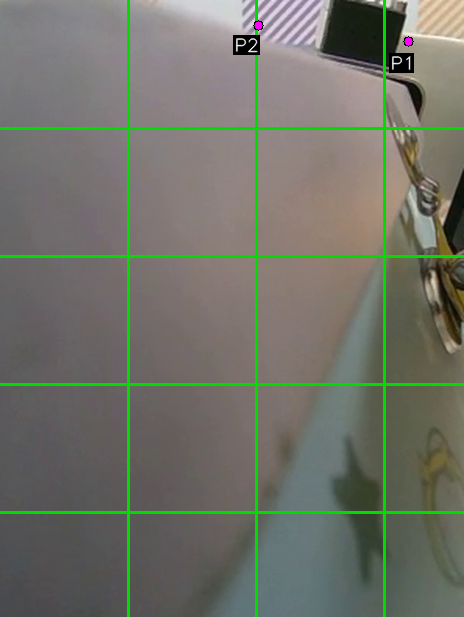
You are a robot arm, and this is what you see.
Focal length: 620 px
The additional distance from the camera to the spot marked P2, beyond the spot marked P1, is 42.8 cm.
